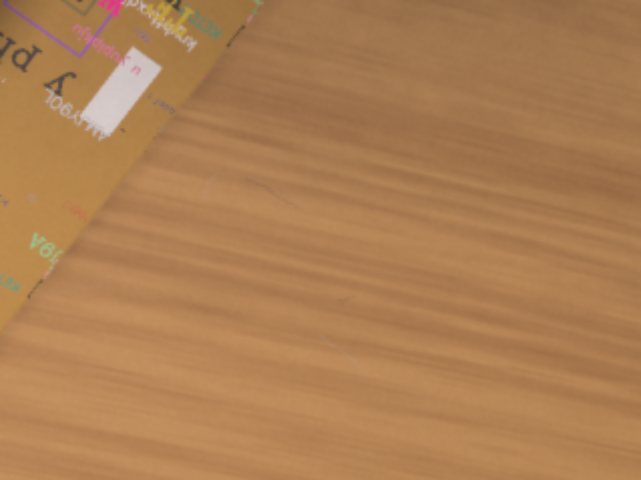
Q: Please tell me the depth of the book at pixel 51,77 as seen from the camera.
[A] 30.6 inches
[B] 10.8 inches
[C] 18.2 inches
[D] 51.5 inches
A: B
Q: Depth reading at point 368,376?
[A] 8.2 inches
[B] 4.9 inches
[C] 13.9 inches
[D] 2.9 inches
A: C
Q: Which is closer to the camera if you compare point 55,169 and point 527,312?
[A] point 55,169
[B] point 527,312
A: A
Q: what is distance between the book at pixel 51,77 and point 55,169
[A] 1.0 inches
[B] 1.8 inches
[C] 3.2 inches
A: A
